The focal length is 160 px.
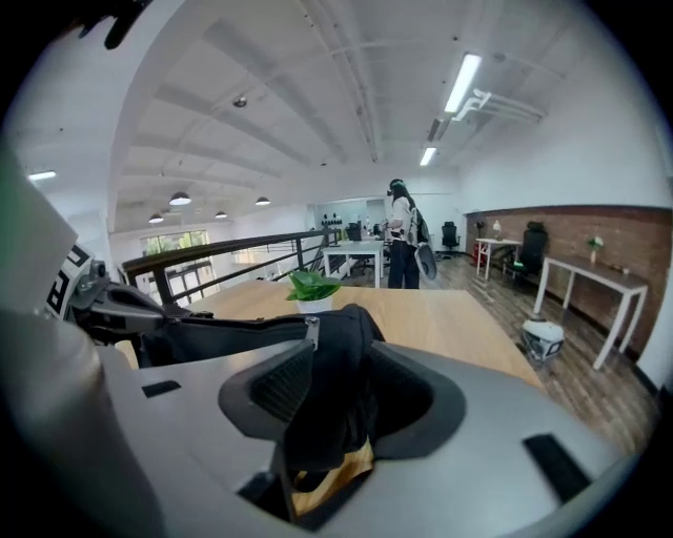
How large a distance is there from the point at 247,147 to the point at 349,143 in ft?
9.903

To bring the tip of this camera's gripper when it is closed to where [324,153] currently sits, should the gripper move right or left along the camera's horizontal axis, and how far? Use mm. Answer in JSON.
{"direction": "left", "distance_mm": 467}

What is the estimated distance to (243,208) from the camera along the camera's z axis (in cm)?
616.2

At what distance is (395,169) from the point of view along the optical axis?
16.700 ft

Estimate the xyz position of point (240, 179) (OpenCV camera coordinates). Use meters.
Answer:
(-3.861, -3.371, 5.220)

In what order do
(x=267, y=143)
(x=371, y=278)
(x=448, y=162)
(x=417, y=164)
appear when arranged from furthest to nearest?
1. (x=417, y=164)
2. (x=448, y=162)
3. (x=267, y=143)
4. (x=371, y=278)

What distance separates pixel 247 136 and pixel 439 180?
6008mm

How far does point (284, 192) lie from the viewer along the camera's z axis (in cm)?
625.2

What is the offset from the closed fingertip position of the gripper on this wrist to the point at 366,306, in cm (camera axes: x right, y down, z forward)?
(10.6, 9.3, 42.9)

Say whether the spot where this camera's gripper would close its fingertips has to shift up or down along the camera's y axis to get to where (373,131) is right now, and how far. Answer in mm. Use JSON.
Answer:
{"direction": "up", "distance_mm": 3303}

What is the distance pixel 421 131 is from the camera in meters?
3.025

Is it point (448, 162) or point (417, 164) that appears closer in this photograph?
point (448, 162)

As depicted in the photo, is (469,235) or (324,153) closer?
(469,235)

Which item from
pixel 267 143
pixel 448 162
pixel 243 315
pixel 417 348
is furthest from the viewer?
pixel 448 162

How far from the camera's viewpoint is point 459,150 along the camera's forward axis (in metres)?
3.206

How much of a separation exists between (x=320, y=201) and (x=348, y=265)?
13.303 ft

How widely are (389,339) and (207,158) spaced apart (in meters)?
5.692

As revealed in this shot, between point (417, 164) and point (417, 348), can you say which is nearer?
point (417, 348)

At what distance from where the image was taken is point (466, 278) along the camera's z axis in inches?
102.85

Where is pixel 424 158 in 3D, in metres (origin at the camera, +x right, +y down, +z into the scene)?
(2.297, -2.840, 3.447)

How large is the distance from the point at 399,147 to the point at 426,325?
18.040ft

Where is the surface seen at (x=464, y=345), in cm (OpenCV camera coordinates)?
(30.0, 19.3, 29.3)

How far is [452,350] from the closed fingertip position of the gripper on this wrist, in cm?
35.3

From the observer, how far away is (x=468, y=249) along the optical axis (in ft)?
14.065

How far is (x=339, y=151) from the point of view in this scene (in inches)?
182.90

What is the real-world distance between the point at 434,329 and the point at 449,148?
5222 millimetres

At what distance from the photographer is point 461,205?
4.382 metres
